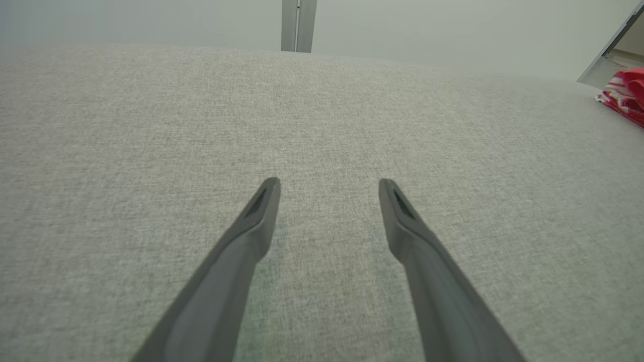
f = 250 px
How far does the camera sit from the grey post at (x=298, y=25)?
21.6 in or so.

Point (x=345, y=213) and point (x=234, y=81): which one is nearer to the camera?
Pretty sure it's point (x=345, y=213).

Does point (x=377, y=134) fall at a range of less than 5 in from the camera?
No

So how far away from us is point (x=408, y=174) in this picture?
6.1 in or so.

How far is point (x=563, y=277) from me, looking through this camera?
I'd estimate 4.8 in.

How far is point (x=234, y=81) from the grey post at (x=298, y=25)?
approx 16.8 in

